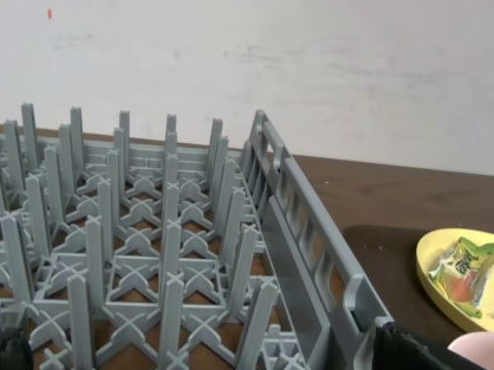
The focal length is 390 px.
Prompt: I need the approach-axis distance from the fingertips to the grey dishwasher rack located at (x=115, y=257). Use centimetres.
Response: The forward distance from the fingertips along the tool axis to the grey dishwasher rack located at (x=115, y=257) is 21.9 centimetres.

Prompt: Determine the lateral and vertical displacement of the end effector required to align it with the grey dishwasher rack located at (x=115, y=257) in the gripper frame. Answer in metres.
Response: The alignment correction needed for the grey dishwasher rack located at (x=115, y=257) in the gripper's frame is 0.075 metres to the left and 0.117 metres down.

